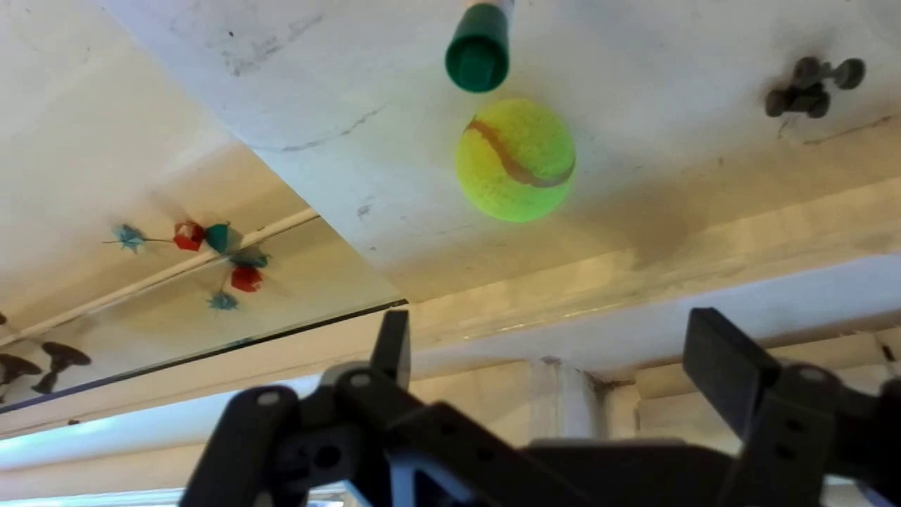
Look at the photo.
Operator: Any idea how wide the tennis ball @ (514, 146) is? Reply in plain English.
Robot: Measured across, the tennis ball @ (514, 146) comes to 59 mm.
